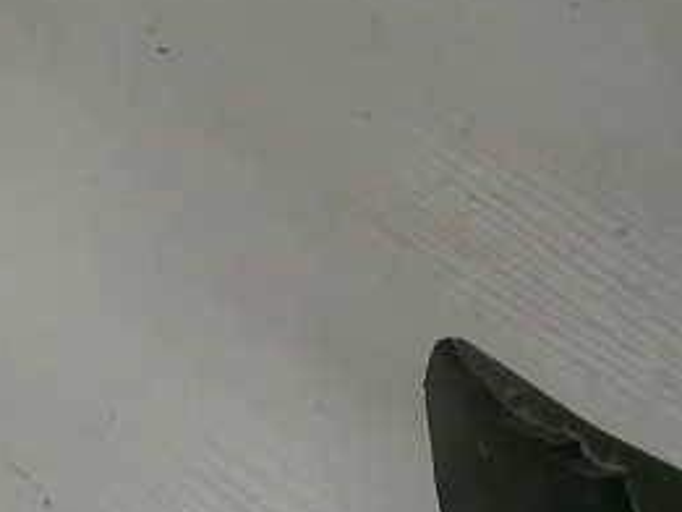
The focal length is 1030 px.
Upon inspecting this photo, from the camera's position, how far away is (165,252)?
322mm

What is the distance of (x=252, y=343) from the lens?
0.316 metres

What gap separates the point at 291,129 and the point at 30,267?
0.097 meters

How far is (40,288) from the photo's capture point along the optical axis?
0.327m

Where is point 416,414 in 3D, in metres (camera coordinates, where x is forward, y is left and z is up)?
(0.307, -0.022, -0.047)

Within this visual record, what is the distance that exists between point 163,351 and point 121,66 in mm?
94

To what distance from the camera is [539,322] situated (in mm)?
305

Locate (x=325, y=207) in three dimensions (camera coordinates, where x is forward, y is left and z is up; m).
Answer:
(0.317, 0.006, 0.015)

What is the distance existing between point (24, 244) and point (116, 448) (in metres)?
0.074

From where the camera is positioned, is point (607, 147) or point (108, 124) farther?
point (108, 124)

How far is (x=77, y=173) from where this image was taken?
329mm

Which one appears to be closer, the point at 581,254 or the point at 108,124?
the point at 581,254

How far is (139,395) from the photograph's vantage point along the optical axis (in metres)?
0.319

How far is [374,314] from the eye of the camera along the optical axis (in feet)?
1.021

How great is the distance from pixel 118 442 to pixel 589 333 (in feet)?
0.479

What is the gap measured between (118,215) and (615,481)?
0.827 ft

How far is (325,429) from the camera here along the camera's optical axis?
310 millimetres

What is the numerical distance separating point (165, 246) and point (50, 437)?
0.072m

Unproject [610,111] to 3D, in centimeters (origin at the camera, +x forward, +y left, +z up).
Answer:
(30.8, -7.7, 4.2)

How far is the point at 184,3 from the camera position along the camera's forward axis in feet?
1.081
